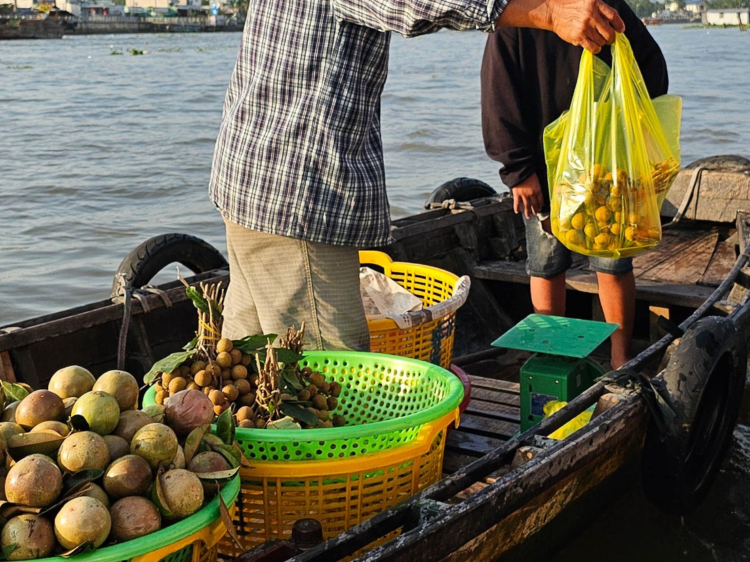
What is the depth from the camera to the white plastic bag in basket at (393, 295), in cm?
421.1
